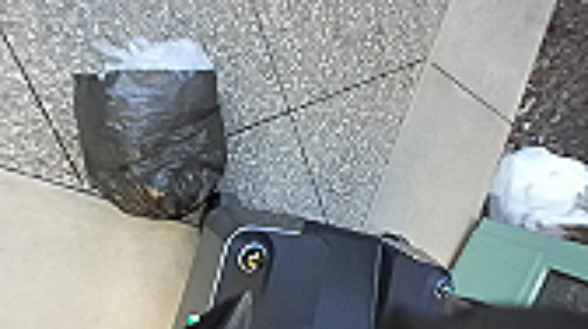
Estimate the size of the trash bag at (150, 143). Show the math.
Physical span ~ 28.7 cm
Edge pixels: (150, 71), (150, 215)
Apparent span = 215 - 71 = 144 px
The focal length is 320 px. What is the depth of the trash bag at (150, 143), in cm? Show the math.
Depth = focal length * physical span / apparent span = 320 * 28.7 / 144 = 63.8 cm
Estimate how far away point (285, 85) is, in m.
0.872
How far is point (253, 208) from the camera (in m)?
0.861
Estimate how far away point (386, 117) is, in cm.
104.0
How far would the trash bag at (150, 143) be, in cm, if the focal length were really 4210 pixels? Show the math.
Depth = focal length * physical span / apparent span = 4210 * 28.7 / 144 = 839.1 cm
